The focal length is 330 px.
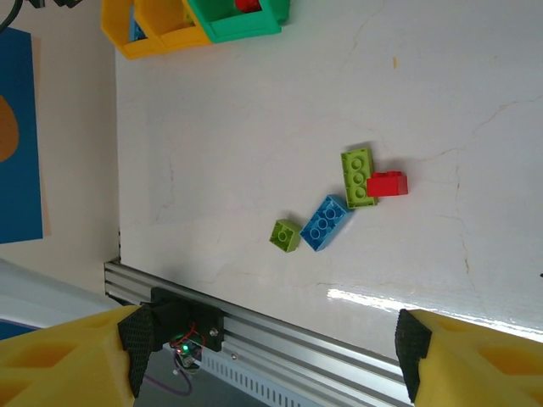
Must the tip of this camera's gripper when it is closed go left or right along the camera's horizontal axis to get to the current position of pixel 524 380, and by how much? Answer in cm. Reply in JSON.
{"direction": "right", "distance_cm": 4.3}

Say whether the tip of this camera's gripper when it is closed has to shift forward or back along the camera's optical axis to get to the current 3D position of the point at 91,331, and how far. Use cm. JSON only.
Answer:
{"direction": "back", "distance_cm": 2.0}

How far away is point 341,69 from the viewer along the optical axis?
0.383 meters

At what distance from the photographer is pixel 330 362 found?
420mm

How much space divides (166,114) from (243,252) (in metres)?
0.295

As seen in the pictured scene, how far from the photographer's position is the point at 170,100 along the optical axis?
0.591m

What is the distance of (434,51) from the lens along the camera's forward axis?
1.051 feet

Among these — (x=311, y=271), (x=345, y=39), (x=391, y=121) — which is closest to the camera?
(x=391, y=121)

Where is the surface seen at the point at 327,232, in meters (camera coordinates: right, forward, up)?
(0.068, 0.398, -0.035)

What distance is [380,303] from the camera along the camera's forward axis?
0.373 m

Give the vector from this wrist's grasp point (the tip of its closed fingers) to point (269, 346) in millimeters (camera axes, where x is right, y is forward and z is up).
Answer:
(-2, 390, -174)

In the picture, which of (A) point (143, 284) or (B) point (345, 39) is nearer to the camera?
(B) point (345, 39)

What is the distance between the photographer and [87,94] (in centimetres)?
75.0

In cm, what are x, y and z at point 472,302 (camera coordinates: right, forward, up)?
(19.3, 31.5, -9.4)

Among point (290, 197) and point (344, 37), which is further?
point (290, 197)

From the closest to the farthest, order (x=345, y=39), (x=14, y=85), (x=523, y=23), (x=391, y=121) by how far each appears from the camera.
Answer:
1. (x=523, y=23)
2. (x=391, y=121)
3. (x=345, y=39)
4. (x=14, y=85)

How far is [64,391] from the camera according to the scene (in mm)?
57

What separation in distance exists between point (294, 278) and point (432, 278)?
0.172 meters

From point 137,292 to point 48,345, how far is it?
700 mm

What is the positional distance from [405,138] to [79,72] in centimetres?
72.1

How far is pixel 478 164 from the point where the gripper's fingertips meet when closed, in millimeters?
292

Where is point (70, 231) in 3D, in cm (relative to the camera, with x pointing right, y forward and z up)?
(-44.2, 73.4, -6.1)

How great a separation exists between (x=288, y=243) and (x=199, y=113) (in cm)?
26.8

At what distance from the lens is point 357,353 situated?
1.299 feet

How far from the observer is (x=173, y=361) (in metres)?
0.640

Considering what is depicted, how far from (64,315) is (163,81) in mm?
413

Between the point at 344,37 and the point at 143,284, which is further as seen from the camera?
the point at 143,284
